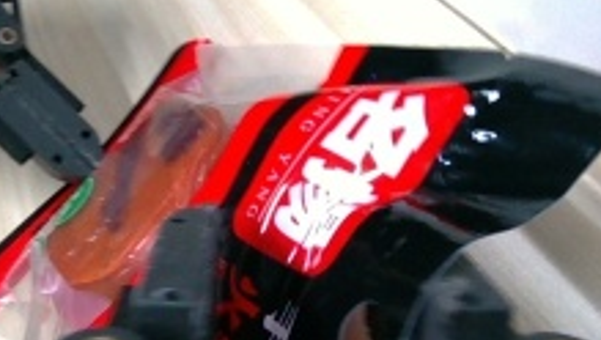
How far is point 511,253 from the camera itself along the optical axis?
14.0 centimetres

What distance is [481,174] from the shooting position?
8.4 centimetres

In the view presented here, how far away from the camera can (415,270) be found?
0.082m

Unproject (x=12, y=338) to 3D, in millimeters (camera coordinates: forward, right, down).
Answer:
(167, -86, 50)

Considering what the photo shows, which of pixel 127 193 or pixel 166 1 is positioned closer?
pixel 127 193

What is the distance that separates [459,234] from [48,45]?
0.716ft

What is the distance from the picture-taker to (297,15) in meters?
0.208

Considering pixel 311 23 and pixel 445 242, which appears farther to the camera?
pixel 311 23

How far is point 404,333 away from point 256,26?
0.499 ft

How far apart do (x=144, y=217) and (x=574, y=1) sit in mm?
100

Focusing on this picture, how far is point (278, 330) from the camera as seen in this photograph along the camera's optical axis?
8.7 centimetres

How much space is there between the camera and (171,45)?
22.1 cm

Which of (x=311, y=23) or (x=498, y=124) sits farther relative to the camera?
(x=311, y=23)

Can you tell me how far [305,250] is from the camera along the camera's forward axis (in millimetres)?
89

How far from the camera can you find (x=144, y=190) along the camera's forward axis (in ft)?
0.468

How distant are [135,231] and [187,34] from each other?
0.107 m

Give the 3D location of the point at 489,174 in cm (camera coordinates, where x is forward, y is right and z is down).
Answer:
(8.4, 2.5, 0.1)

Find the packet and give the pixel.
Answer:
[349,174]
